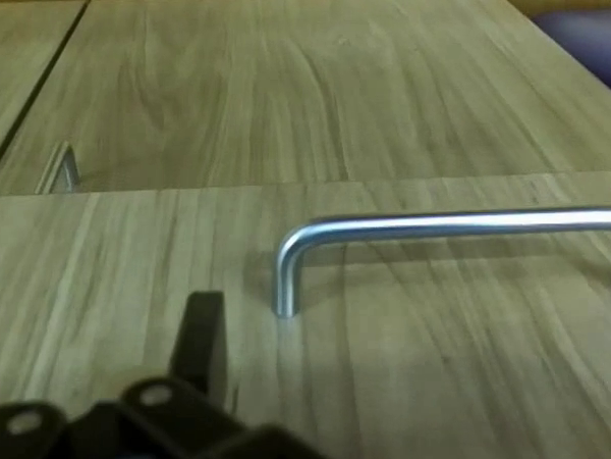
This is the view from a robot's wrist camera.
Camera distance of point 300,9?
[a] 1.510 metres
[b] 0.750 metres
b
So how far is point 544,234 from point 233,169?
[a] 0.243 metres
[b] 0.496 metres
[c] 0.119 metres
a
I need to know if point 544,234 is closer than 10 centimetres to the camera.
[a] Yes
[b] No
b
